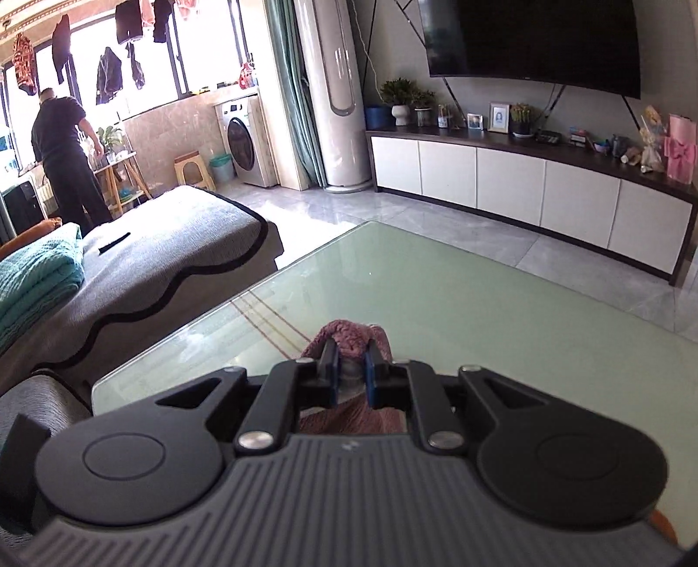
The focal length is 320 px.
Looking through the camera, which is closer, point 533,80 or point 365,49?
point 533,80

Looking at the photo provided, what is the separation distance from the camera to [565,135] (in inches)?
51.33

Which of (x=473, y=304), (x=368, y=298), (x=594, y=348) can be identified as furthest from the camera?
(x=368, y=298)

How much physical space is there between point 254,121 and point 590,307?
255.9cm

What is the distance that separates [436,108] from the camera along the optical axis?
179.8cm

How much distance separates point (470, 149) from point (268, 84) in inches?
60.51

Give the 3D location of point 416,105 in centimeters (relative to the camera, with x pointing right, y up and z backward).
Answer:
(40.8, 103.8, -182.4)

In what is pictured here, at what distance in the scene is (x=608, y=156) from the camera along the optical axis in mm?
1096

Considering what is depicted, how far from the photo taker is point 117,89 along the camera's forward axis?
2.25 m

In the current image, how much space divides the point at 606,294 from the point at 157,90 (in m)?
3.92

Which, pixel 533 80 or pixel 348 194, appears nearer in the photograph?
pixel 533 80

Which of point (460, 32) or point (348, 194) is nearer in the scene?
point (460, 32)

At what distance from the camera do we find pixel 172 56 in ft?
8.05

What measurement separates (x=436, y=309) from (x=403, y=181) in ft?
5.31

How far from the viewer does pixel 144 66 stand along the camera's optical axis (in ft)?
7.59

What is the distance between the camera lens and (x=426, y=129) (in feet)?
5.75

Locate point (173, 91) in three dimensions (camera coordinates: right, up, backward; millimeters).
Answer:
(-1873, 1887, -2645)

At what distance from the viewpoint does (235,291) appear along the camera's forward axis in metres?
0.94

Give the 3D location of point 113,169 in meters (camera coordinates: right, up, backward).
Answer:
(-2.060, 0.874, -2.135)

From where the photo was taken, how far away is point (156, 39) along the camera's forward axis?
210.2 cm

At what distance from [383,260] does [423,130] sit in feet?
4.91

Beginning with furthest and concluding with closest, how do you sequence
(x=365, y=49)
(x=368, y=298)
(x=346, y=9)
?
(x=365, y=49)
(x=346, y=9)
(x=368, y=298)

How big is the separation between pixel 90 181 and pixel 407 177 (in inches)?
89.65
